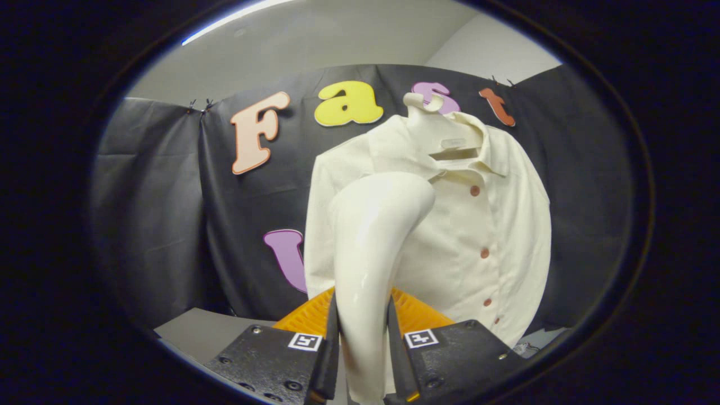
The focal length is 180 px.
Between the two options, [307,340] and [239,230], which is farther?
[239,230]

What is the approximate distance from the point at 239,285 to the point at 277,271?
7.63 inches

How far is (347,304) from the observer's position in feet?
0.336

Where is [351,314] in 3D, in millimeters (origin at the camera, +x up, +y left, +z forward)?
(-76, 7, 99)

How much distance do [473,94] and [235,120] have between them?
1.133 m

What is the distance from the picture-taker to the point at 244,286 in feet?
1.746

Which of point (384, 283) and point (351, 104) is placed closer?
point (384, 283)

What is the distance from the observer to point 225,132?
0.536 m

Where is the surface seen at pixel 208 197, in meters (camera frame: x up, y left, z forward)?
(0.055, 0.580, 0.512)

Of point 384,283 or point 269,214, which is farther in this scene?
point 269,214

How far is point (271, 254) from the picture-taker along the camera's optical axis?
0.555 metres

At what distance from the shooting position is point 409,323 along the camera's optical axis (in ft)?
0.267

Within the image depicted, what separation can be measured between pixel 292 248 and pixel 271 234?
89mm

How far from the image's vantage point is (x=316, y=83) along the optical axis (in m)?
0.572

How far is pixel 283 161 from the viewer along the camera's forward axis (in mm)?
555

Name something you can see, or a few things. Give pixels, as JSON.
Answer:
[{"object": "garment steamer", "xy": [374, 237]}, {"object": "grey tabletop", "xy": [202, 332]}, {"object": "pale hanger", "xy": [433, 126]}, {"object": "black cloth wall", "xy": [169, 225]}, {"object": "shirt", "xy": [478, 225]}]

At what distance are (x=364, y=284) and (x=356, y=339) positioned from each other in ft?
0.154

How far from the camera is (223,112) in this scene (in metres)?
0.531
